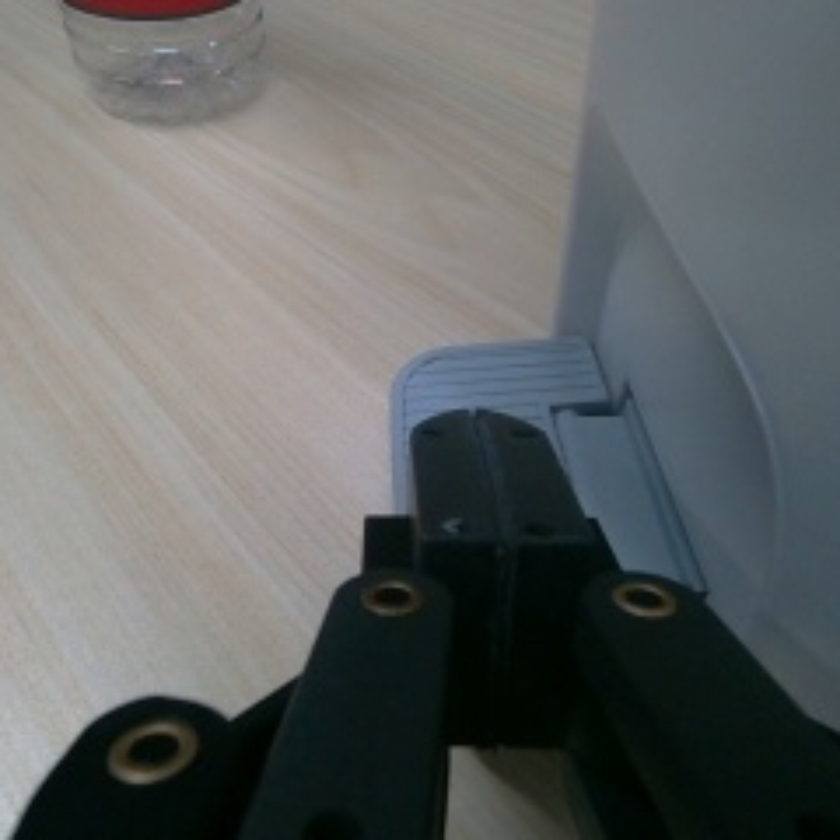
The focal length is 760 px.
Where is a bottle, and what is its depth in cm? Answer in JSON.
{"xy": [166, 54], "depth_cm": 23.9}
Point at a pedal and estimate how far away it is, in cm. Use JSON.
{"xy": [442, 372], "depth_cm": 12.0}
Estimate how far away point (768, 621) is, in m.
0.062
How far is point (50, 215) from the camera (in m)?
0.216
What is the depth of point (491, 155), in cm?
24.1
